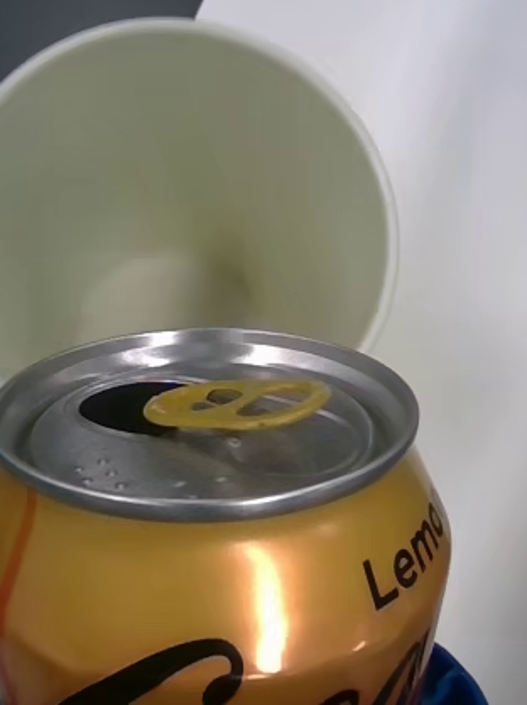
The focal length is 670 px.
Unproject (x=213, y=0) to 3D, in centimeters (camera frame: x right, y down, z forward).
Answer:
(-4.5, -30.4, 60.9)

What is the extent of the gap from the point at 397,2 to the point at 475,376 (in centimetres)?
34.4

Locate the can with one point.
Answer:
[210, 626]

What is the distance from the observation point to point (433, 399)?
554 mm

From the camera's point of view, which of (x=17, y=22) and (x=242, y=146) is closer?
(x=242, y=146)

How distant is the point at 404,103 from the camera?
61.5 cm

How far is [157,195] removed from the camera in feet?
1.471

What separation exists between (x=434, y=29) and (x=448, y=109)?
0.077m

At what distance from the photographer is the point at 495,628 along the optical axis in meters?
0.516

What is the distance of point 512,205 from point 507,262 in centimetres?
5.3

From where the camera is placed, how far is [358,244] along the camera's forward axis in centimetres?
34.6

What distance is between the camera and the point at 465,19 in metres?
0.643

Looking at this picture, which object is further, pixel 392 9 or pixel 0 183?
pixel 392 9

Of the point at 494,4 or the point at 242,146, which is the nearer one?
the point at 242,146

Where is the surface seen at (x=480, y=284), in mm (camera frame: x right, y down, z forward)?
(182, -55, 584)

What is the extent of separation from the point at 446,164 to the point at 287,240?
0.804ft

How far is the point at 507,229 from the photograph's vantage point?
0.600 metres

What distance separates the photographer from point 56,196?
1.261 feet
